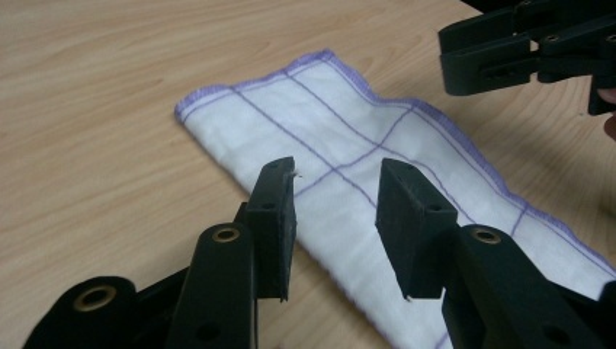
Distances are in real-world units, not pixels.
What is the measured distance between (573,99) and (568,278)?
21.6 centimetres

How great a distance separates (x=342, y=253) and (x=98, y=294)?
0.11 metres

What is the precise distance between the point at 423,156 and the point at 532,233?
79 millimetres

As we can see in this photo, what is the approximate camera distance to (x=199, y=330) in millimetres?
50

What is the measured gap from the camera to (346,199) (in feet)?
0.56

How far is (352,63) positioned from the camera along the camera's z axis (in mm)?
276

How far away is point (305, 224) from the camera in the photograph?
159mm

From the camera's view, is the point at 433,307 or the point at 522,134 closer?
the point at 433,307

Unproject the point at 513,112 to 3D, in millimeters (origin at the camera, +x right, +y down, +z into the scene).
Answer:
(179, -54, 272)

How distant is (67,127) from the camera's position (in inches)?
7.26

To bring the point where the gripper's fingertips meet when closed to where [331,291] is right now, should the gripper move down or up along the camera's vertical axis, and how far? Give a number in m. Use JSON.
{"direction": "down", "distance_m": 0.049}

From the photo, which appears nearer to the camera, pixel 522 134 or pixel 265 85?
pixel 265 85

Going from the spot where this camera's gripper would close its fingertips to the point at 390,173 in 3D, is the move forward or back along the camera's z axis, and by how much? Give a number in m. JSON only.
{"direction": "back", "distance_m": 0.019}

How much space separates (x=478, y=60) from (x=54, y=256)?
0.740 ft

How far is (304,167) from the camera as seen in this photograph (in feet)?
0.59

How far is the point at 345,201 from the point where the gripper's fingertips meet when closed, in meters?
0.06

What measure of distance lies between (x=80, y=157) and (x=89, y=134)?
0.02 meters

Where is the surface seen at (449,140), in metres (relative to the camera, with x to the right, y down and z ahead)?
(0.094, -0.023, 0.209)

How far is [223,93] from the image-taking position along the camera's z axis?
8.12 inches

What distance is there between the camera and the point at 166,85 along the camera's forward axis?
0.22 meters

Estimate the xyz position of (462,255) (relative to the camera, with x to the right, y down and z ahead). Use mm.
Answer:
(33, 17, 68)

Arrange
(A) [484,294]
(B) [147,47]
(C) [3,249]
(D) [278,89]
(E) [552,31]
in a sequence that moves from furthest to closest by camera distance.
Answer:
(B) [147,47] > (D) [278,89] > (E) [552,31] > (C) [3,249] > (A) [484,294]

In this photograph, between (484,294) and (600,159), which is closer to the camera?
(484,294)

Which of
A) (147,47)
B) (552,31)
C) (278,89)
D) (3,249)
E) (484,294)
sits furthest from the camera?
(147,47)

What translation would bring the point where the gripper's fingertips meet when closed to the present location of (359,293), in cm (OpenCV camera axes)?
(1.4, 4.6, 3.0)

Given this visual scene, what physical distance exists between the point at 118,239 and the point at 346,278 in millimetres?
110

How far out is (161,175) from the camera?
17.6 centimetres
